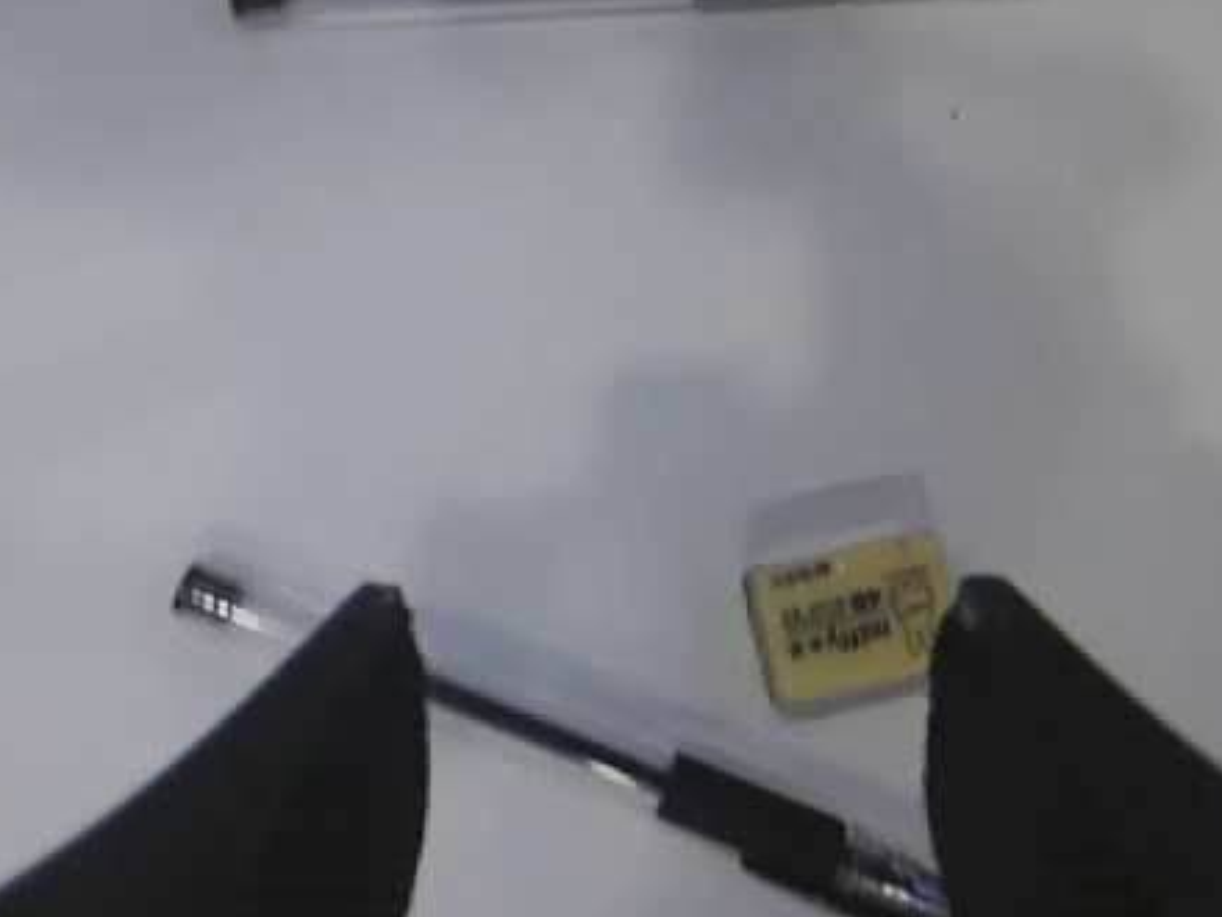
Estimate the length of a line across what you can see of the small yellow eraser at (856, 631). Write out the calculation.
Actual size: about 2.4 cm
Opposite edges: (837, 548), (870, 691)
Size in pixels = sqrt((870 - 837)^2 + (691 - 548)^2) = 147 px
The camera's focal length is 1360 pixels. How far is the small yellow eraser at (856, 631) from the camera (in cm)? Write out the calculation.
Depth = focal length * actual size / size in pixels = 1360 * 2.4 / 147 = 22.2 cm
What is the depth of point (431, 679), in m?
0.22
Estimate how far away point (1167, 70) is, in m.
0.27
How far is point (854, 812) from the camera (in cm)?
22.9
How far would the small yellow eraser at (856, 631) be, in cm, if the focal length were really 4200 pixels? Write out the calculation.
Depth = focal length * actual size / size in pixels = 4200 * 2.4 / 147 = 68.6 cm
